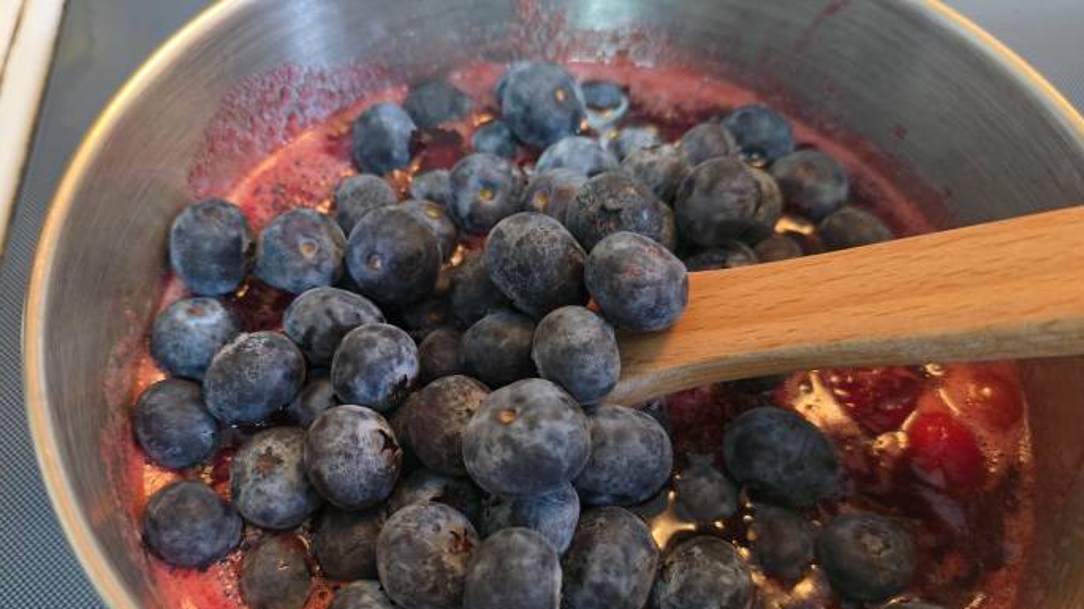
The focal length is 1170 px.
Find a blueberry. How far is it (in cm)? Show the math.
Position in the image: (526, 440)
Edges: (467, 465), (584, 415)
Size in the image = √((584 - 467)² + (465 - 415)²) = 127 px
Physical size ≈ 1.7 cm
Depth = focal length · physical size / size in the image = 1170 · 1.7 / 127 = 15.7 cm
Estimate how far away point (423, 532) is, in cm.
15.7
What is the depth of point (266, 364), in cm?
17.8
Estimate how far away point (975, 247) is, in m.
0.159
